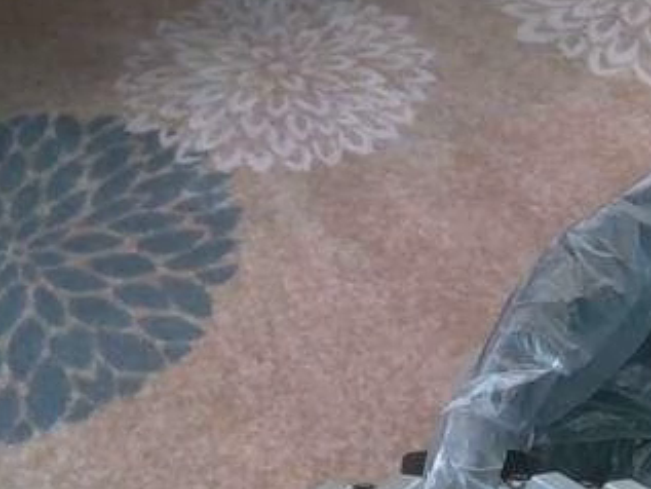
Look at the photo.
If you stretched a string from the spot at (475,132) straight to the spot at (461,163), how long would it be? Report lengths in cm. 5.0 cm
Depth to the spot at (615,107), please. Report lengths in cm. 83.5 cm
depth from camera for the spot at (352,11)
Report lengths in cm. 97.0 cm
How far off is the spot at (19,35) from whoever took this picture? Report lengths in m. 0.950 m
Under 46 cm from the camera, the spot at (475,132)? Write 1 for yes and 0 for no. 0
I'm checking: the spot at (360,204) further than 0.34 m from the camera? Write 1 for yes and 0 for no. 1
